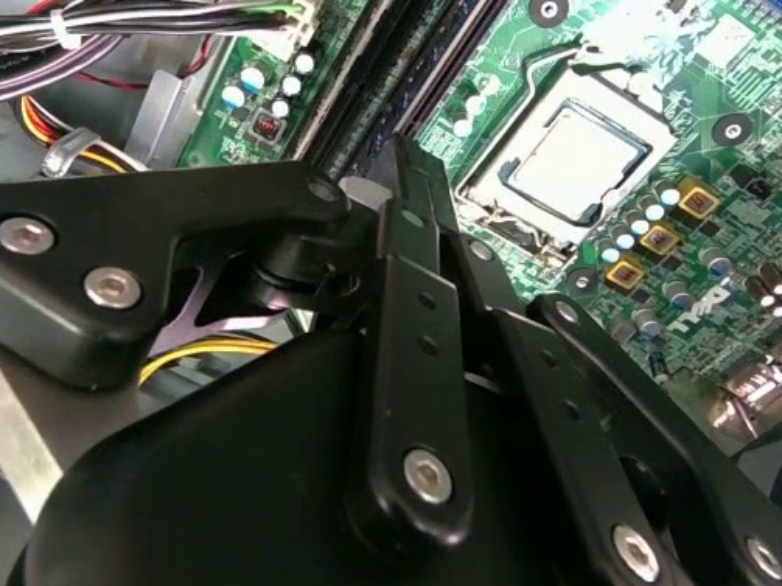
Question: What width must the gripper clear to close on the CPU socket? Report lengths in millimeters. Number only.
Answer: 66

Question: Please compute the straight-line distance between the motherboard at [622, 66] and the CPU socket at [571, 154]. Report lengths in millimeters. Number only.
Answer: 32

